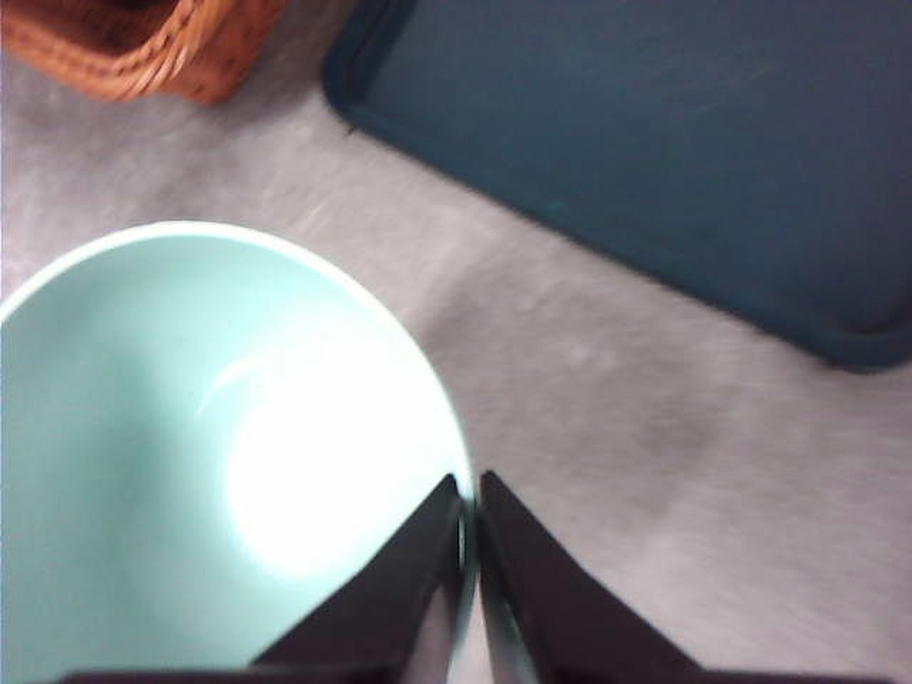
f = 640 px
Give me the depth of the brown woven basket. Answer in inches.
9.8
